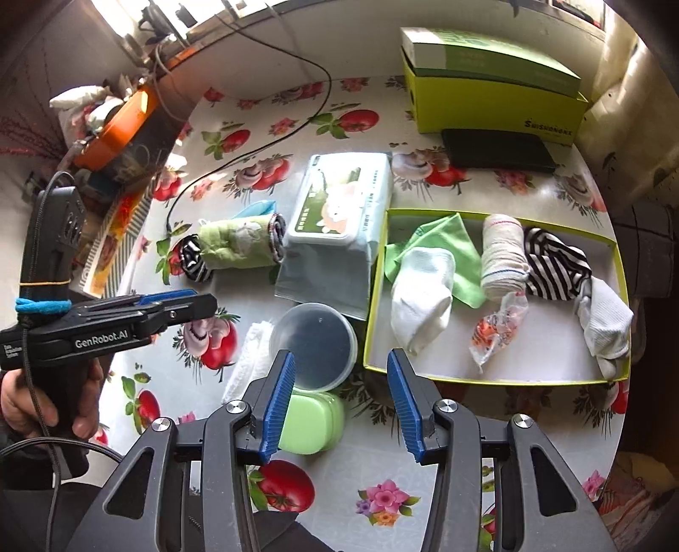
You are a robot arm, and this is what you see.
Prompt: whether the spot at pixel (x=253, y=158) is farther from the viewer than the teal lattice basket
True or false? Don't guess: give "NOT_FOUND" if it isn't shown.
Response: NOT_FOUND

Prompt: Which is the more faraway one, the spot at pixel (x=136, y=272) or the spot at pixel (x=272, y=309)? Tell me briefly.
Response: The spot at pixel (x=136, y=272).

